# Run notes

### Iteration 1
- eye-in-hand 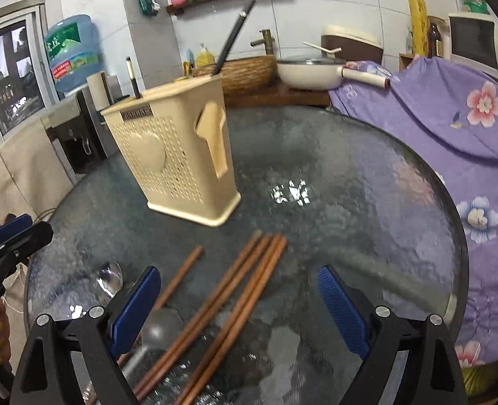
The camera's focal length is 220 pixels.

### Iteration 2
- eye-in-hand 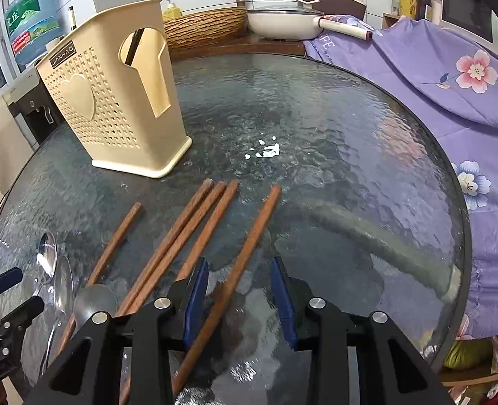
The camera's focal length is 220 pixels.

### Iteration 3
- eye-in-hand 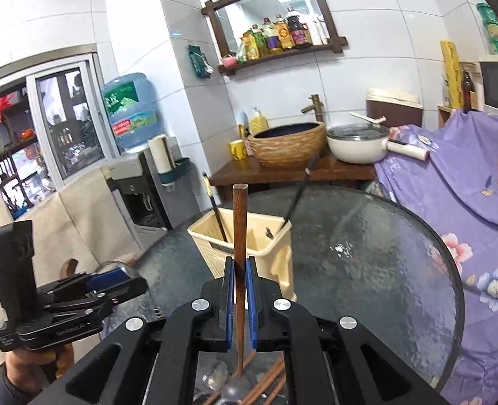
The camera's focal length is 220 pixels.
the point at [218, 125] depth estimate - 118.7 centimeters
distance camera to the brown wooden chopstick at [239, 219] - 11.1 centimeters
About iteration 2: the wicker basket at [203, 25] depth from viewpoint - 55.3 centimeters
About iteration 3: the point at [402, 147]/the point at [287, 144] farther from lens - the point at [287, 144]
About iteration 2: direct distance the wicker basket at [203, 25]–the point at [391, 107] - 67.3 centimeters
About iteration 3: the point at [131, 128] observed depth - 90.4 centimeters
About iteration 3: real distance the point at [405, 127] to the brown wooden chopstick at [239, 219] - 96.1 centimeters
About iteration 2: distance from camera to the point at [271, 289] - 12.3 centimeters
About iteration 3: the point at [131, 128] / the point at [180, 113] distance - 26.3 centimeters
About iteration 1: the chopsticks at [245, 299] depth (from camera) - 17.1 centimeters
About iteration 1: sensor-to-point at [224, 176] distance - 23.9 centimeters
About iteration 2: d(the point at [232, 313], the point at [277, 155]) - 14.2 centimeters
